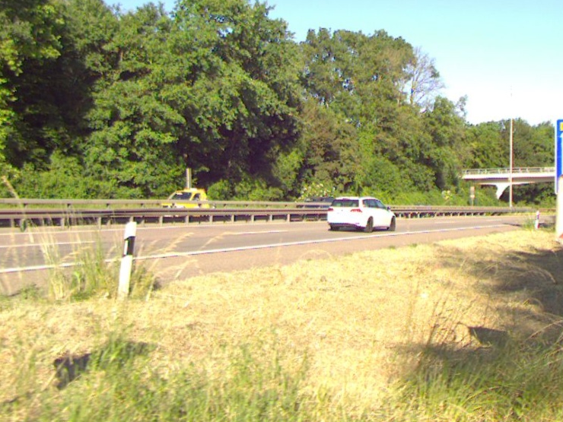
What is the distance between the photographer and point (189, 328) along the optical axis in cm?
817

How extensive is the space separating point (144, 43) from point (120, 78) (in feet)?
10.6

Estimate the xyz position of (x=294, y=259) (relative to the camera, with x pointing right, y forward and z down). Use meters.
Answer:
(0.29, 15.56, 0.97)

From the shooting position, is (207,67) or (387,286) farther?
(207,67)

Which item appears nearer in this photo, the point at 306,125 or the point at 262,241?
the point at 262,241

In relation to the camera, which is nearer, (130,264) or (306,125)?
(130,264)

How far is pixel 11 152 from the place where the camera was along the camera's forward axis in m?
55.3

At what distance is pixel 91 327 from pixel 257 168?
222 ft

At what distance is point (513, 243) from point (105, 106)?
3908 centimetres

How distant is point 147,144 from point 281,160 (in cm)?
2066

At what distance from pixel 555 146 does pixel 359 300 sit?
102 ft

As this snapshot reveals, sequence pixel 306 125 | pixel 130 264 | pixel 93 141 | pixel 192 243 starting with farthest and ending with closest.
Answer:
pixel 306 125 → pixel 93 141 → pixel 192 243 → pixel 130 264

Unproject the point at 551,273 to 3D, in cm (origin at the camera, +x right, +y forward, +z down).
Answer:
(575, 1588, 128)

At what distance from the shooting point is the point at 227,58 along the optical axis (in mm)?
62687

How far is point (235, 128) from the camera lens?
70.8m

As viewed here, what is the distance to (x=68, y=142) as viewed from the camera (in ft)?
192

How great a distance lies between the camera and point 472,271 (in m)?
16.2

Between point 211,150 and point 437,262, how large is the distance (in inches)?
2252

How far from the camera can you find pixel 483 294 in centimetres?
1252

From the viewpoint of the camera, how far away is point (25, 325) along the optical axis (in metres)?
7.84

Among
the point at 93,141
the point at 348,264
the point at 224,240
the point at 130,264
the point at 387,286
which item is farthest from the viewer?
the point at 93,141

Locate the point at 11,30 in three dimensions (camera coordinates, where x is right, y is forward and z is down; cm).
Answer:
(-1629, 4535, -1043)

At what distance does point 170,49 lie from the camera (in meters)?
57.9
